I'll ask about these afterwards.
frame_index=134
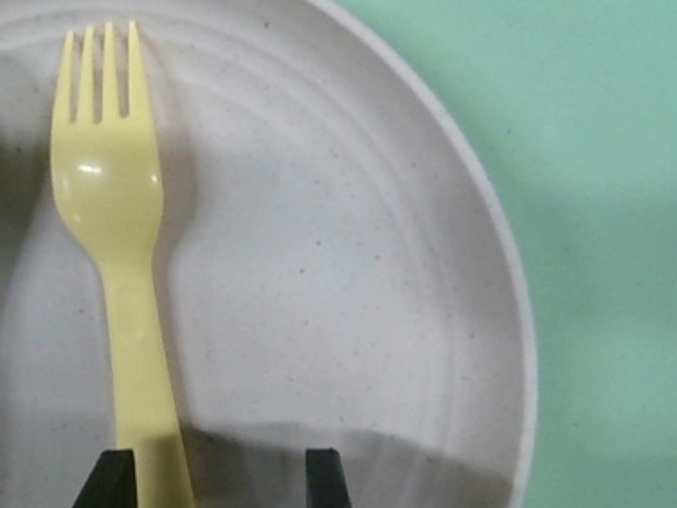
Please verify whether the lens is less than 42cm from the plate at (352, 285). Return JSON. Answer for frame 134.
{"answer": true}
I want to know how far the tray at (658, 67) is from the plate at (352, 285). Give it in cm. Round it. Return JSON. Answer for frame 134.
{"answer_cm": 9}
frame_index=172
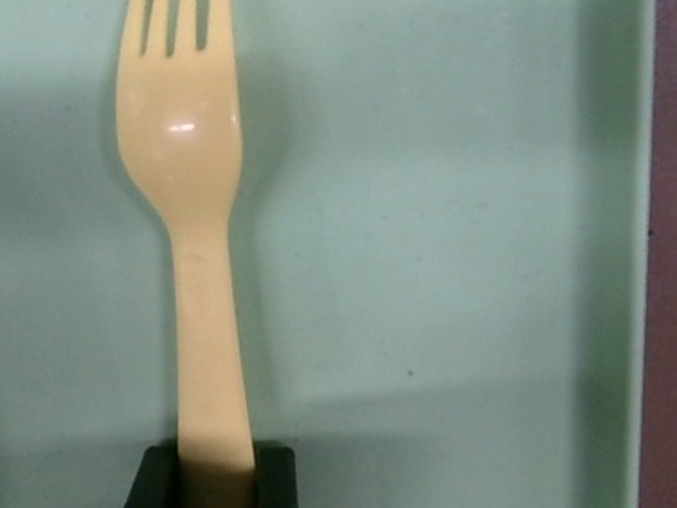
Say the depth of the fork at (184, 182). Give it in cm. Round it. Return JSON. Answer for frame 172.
{"answer_cm": 13}
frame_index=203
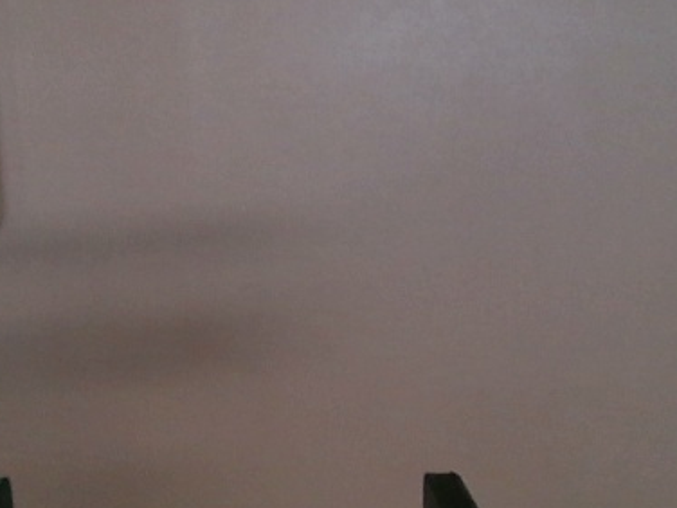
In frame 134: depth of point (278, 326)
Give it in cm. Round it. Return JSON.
{"answer_cm": 17}
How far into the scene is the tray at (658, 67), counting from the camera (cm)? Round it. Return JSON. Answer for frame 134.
{"answer_cm": 17}
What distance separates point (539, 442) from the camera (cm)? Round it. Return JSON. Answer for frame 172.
{"answer_cm": 16}
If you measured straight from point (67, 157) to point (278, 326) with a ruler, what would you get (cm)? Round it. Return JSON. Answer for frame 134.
{"answer_cm": 6}
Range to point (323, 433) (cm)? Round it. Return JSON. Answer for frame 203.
{"answer_cm": 62}
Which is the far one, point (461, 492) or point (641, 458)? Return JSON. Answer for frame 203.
{"answer": "point (641, 458)"}
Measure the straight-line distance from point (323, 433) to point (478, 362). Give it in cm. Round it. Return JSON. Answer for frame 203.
{"answer_cm": 15}
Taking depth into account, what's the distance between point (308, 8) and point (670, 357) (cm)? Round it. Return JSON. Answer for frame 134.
{"answer_cm": 12}
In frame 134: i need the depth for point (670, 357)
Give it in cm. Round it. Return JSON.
{"answer_cm": 17}
